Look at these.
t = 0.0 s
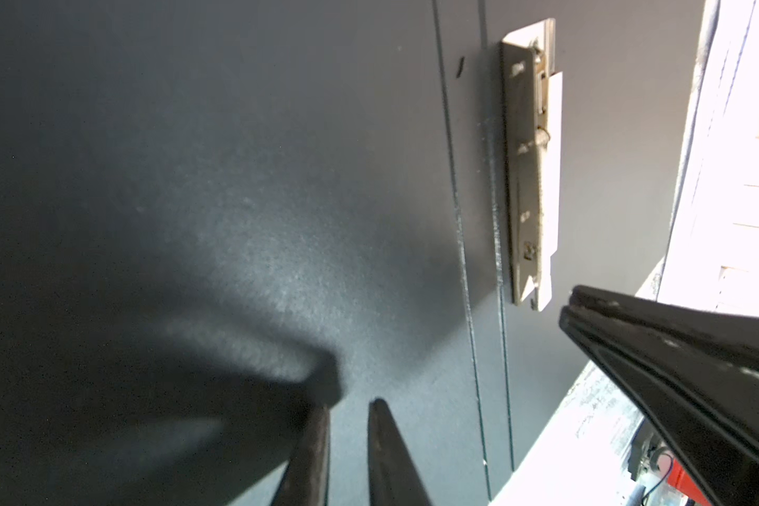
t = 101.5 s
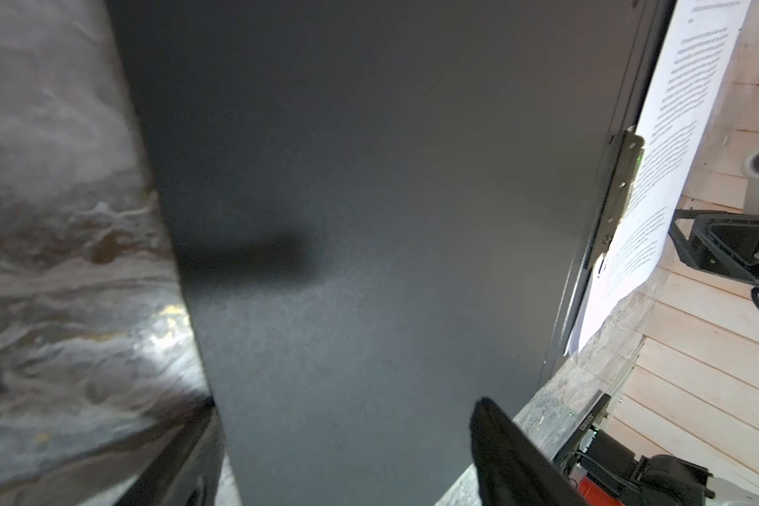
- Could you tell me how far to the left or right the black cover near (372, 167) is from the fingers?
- Right: 8 millimetres.
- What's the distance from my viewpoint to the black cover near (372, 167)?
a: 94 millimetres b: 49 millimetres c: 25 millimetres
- a
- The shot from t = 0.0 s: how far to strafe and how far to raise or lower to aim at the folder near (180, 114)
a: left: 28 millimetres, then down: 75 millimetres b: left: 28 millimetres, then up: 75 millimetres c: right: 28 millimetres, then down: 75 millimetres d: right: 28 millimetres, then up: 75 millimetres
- b
